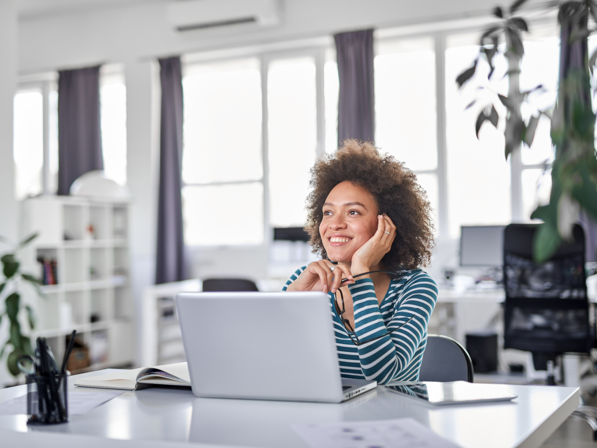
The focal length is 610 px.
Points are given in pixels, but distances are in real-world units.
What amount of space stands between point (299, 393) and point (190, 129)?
205 inches

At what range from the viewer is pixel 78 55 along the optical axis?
6.24 m

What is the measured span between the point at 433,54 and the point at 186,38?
235 centimetres

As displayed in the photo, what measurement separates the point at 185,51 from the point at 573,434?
15.1 feet

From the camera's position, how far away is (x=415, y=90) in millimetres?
5443

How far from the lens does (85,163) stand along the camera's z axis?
19.9 feet

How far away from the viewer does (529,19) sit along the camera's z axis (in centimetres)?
462

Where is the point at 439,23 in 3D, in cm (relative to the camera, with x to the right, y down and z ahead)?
(119, -170, 518)

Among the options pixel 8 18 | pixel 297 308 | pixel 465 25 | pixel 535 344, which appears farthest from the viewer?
pixel 465 25

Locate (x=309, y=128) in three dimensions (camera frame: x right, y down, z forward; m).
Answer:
(0.10, -0.90, 5.71)

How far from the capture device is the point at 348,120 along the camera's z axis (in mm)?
5333

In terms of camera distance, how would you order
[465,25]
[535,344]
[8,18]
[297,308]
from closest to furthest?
[297,308] → [535,344] → [8,18] → [465,25]

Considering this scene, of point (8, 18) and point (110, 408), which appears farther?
point (8, 18)

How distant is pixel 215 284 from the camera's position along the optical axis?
3.81 m

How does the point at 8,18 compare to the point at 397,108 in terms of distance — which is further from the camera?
the point at 397,108

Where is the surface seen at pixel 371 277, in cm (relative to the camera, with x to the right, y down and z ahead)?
(20, 15, 167)

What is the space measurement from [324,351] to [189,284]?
4.25 meters

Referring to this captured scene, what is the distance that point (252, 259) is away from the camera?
578 centimetres

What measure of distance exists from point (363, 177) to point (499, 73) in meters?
3.40

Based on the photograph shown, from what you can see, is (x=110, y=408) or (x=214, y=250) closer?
(x=110, y=408)

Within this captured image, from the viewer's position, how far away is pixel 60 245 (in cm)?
502

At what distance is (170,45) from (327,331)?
5.38m

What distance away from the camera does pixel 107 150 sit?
6.26 m
